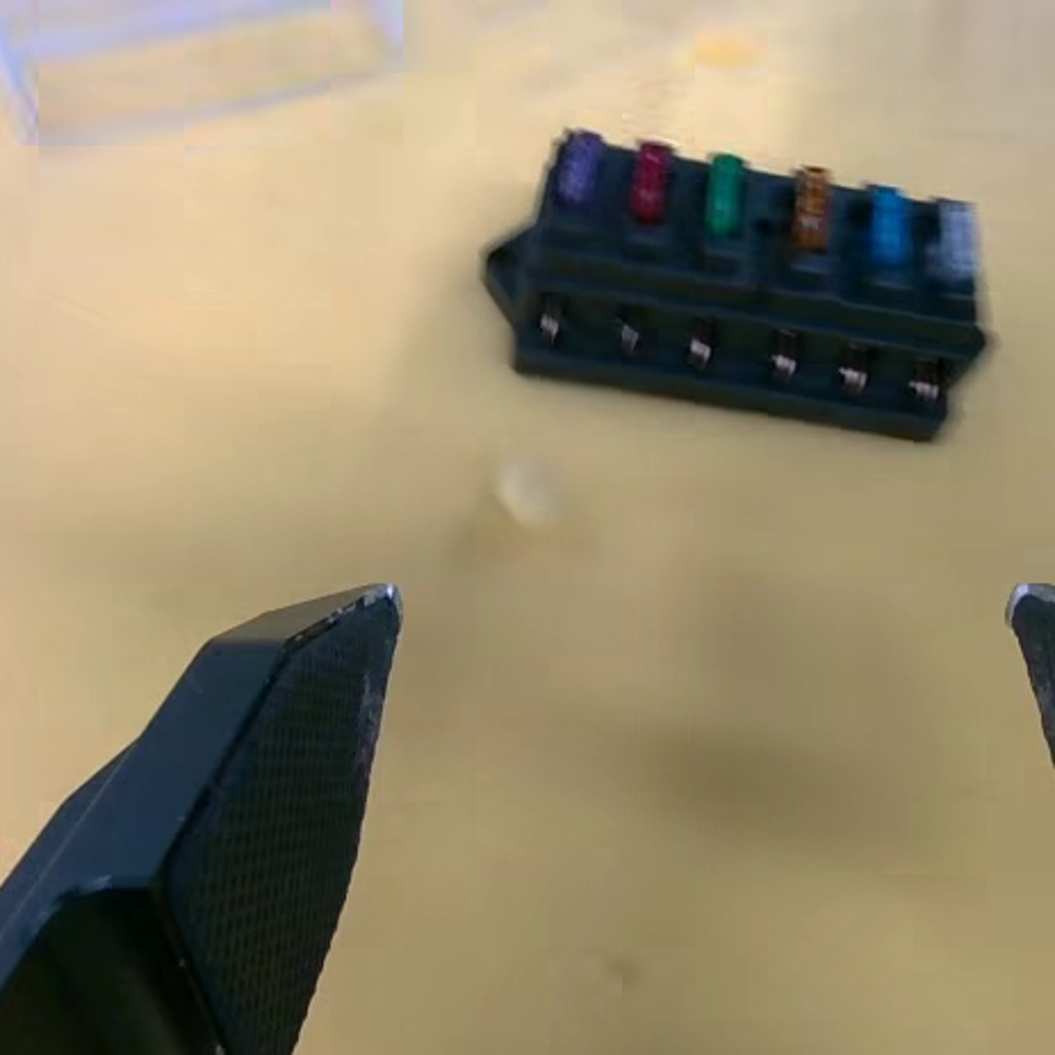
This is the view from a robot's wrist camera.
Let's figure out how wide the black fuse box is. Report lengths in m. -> 0.049 m
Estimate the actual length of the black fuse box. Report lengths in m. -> 0.100 m
